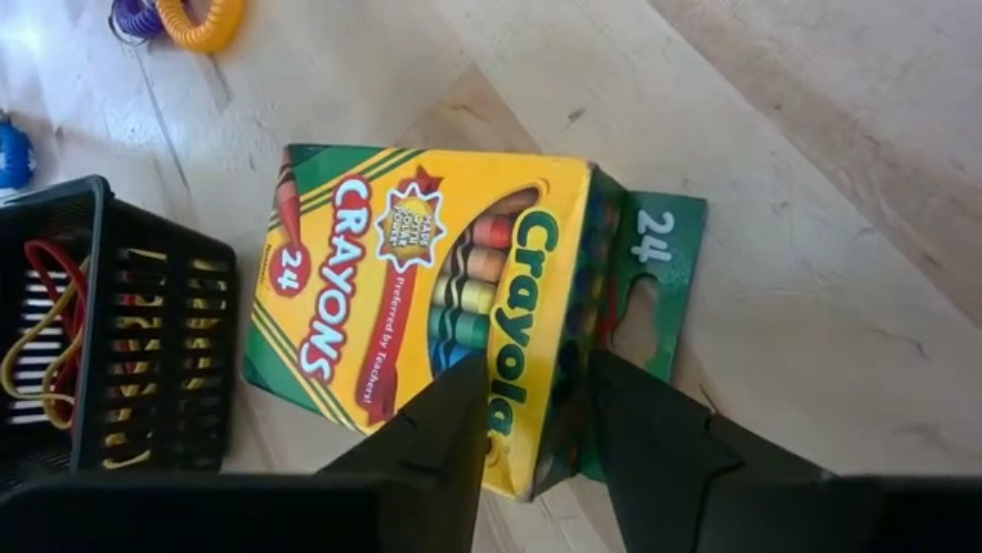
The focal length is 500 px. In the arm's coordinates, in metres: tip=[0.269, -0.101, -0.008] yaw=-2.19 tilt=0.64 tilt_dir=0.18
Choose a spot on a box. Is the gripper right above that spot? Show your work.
Box: at (434, 251)
Going straight down, the gripper lands at: (541, 367)
Error right in the picture ≈ -0.022 m
Error up in the picture ≈ 0.026 m
Picture right, in the arm's axes = (cos(yaw), sin(yaw)) = (cos(-2.19), sin(-2.19)) = (-0.580, -0.814)
Picture up, in the arm's axes = (-sin(yaw), cos(yaw)) = (0.814, -0.580)
Move = error right × picture right + error up × picture up = -0.022 × (-0.580, -0.814) + 0.026 × (0.814, -0.580) = (0.034, 0.003) m
Target = tip + move = (0.269, -0.101) + (0.034, 0.003) = (0.303, -0.098) m
Length of the move = √(0.034² + 0.003²) = 0.034 m
Lined up (within 0.02 m)? 0.034 ≥ 0.02, so no
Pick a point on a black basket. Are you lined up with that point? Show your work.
Black basket: at (161, 263)
Going straight down, the gripper lands at: (541, 367)
Error right in the picture ≈ -0.134 m
Error up in the picture ≈ 0.030 m
Picture right, in the arm's axes = (cos(yaw), sin(yaw)) = (cos(-2.19), sin(-2.19)) = (-0.580, -0.814)
Picture up, in the arm's axes = (-sin(yaw), cos(yaw)) = (0.814, -0.580)
Move = error right × picture right + error up × picture up = -0.134 × (-0.580, -0.814) + 0.030 × (0.814, -0.580) = (0.102, 0.092) m
Target = tip + move = (0.269, -0.101) + (0.102, 0.092) = (0.371, -0.009) m
Length of the move = √(0.102² + 0.092²) = 0.137 m
Lined up (within 0.02 m)? 0.137 ≥ 0.02, so no
